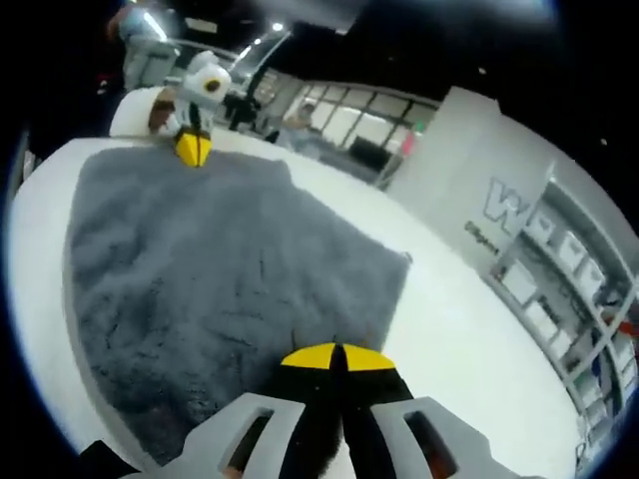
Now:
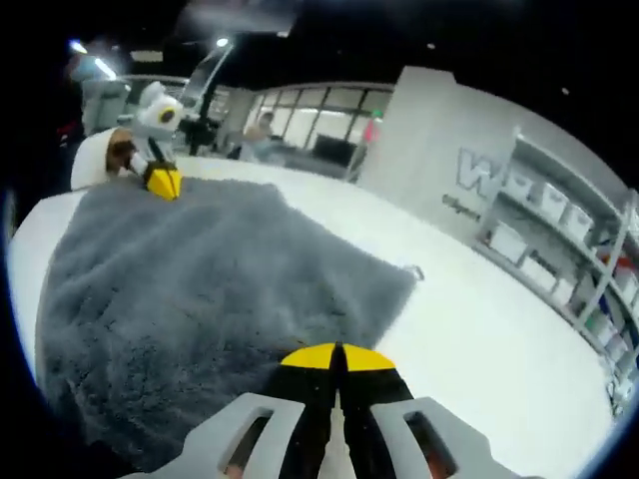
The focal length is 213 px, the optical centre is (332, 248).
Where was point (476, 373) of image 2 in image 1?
[460, 395]
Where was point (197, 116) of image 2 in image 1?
[244, 93]
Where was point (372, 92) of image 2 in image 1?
[417, 105]
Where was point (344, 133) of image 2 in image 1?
[383, 139]
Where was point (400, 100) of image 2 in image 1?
[443, 118]
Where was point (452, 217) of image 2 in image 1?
[472, 245]
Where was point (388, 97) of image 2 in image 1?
[432, 113]
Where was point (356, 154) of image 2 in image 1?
[391, 162]
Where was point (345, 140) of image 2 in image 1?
[383, 146]
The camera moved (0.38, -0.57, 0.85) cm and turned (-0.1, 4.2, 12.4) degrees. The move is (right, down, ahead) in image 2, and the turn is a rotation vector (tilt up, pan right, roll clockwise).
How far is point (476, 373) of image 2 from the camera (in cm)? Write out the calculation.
In image 1: (460, 395)
Lens distortion: too large to triangulate
Estimated depth ~ 13.5 cm
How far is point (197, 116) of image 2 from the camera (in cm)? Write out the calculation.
In image 1: (244, 93)
Lens distortion: too large to triangulate
Estimated depth ~ 44.3 cm
